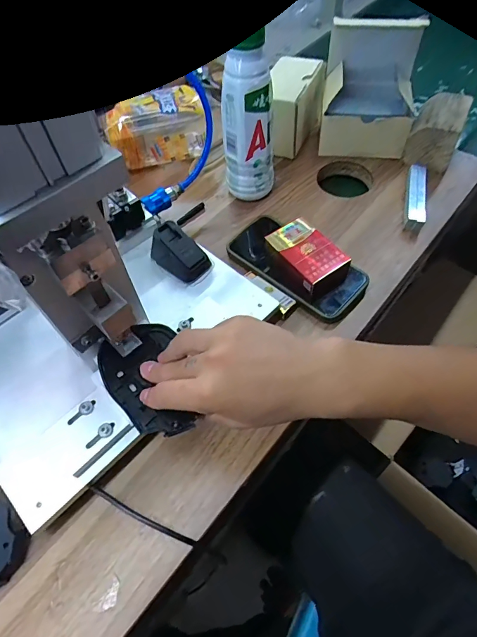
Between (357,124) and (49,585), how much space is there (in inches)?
24.27

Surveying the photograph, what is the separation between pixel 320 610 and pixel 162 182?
2.110 ft

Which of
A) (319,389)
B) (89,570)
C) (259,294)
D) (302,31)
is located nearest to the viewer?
(319,389)

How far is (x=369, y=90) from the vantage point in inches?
20.87

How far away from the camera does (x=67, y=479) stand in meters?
0.33

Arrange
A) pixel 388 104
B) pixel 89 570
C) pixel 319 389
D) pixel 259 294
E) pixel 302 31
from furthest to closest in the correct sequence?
pixel 302 31 → pixel 388 104 → pixel 259 294 → pixel 89 570 → pixel 319 389

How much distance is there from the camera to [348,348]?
0.28 m

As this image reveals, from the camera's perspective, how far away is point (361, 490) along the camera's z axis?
1.822ft

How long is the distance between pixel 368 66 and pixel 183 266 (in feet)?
1.27

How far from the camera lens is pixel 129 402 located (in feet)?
1.06

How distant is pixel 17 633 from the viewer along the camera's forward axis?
0.30 m

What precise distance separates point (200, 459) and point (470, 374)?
23.5 cm

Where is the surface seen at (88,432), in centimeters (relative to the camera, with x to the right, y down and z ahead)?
(-13.2, 10.0, 34.7)

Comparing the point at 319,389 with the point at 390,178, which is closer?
the point at 319,389

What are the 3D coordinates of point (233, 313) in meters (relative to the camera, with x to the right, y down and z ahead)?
(-0.005, -0.005, 0.398)

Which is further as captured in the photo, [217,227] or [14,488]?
[217,227]

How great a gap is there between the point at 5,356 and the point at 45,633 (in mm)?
247

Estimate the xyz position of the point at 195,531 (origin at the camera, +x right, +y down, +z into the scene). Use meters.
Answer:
(-0.036, 0.178, 0.330)

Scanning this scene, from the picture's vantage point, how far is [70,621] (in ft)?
0.98

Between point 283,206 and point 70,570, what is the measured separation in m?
0.47

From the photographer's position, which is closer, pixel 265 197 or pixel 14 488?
pixel 14 488

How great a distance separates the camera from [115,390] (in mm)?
329

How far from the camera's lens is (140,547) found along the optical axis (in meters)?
0.32
